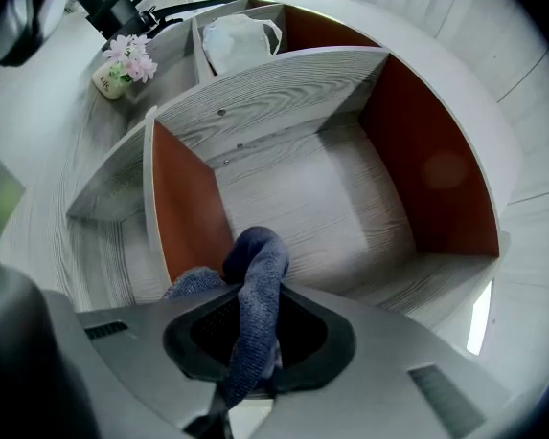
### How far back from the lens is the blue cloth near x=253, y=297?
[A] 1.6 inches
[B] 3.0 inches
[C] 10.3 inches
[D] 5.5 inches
B

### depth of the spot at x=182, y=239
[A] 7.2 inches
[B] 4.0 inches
B

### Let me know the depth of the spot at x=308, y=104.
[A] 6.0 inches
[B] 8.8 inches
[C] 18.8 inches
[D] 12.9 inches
A

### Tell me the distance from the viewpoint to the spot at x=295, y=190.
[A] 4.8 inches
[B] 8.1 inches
B

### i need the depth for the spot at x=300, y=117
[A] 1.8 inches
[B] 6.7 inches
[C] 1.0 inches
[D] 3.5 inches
B

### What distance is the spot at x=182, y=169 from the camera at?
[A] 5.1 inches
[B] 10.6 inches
A

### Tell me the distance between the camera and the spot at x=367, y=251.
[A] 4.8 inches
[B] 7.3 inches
B

